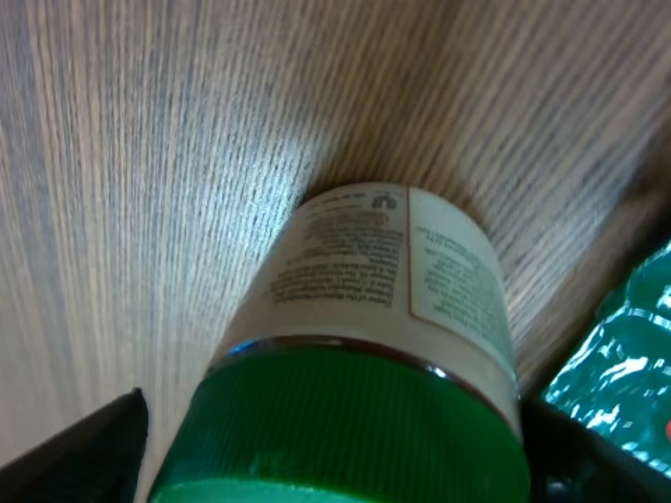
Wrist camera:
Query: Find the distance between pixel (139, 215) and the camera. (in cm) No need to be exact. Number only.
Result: 15
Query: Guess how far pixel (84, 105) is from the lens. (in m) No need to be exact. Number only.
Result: 0.13
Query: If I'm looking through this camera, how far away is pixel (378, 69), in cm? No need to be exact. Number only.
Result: 11
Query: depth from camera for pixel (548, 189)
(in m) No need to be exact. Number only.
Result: 0.12
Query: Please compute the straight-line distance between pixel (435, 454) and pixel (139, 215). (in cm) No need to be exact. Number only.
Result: 13
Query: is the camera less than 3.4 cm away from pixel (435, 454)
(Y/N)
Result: N
